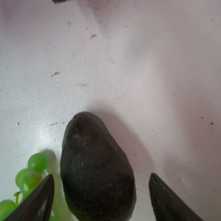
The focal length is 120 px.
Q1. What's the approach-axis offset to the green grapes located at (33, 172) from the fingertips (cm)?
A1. 1.4

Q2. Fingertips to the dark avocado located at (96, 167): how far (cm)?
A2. 1.7

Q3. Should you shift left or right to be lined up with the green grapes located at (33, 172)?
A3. left

